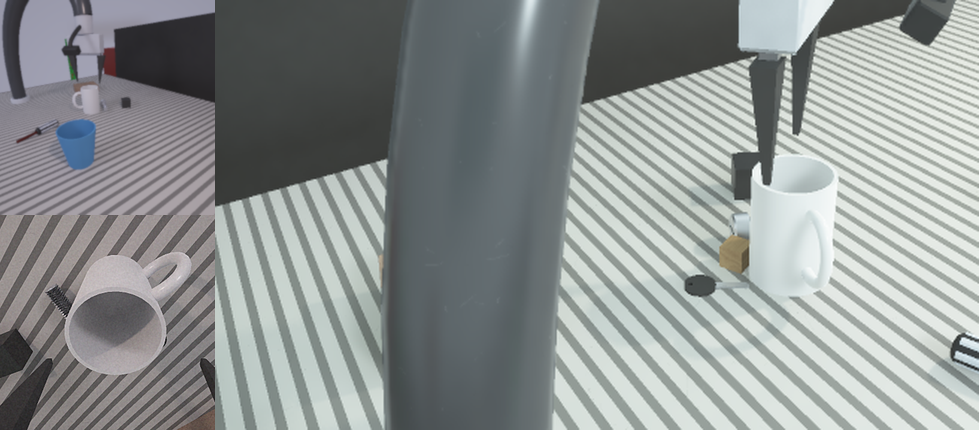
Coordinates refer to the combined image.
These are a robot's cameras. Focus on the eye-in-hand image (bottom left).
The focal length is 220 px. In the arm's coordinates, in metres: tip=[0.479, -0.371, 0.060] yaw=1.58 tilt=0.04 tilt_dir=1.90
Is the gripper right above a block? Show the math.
Block: at (5, 354)
Spot straight below the gripper: (122, 296)
Gap right in the image: about -0.124 m
Gap up in the image: about -0.050 m
Image right, in the arm's axes = (cos(yaw), sin(yaw)) = (cos(1.58), sin(1.58)) = (-0.009, 1.000)
Image up, in the arm's axes = (-sin(yaw), cos(yaw)) = (-1.000, -0.009)
Move = gap right * image right + gap up * image up = -0.124 * (-0.009, 1.000) + (-0.050) * (-1.000, -0.009) = (0.051, -0.124) m
Goal = tip + move = (0.479, -0.371) + (0.051, -0.124) = (0.530, -0.495) m
Length of the move = sqrt(0.051^2 + (-0.124)^2) = 0.134 m
Lined up (within 0.02 m)? 0.134 >= 0.02, so no
